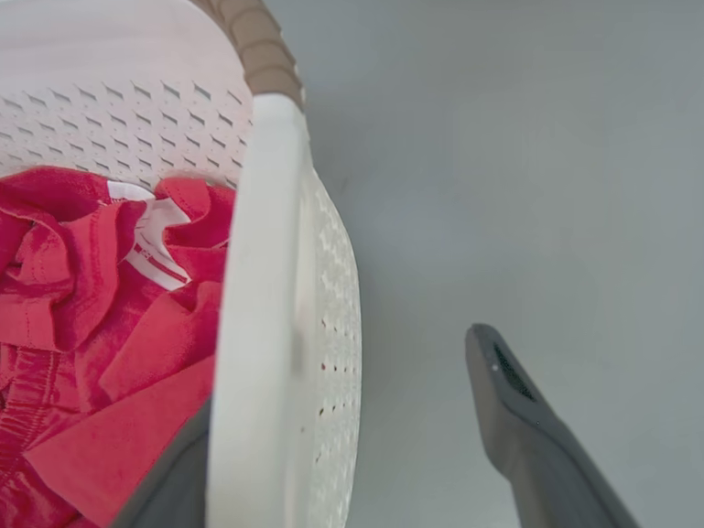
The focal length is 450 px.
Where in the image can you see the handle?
(259,296)

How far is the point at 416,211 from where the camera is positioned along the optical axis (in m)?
0.21

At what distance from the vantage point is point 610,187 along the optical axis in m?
0.18

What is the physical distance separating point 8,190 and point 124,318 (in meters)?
0.08

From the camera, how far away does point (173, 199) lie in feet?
0.66

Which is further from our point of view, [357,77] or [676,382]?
[357,77]

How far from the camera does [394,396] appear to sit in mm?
192

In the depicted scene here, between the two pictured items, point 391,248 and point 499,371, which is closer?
point 499,371

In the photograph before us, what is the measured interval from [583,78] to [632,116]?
29 mm

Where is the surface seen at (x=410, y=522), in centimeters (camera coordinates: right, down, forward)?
(2.4, 10.6, 17.5)

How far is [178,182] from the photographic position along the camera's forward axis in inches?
7.83

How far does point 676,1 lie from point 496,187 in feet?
0.37

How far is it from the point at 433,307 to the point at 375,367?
3.7cm

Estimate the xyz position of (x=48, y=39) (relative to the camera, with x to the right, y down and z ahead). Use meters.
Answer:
(-0.094, -0.069, 0.142)

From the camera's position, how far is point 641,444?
0.15 m

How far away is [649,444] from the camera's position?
15.4cm

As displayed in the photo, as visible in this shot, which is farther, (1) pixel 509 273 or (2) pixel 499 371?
(1) pixel 509 273

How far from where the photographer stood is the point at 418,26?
0.24 metres
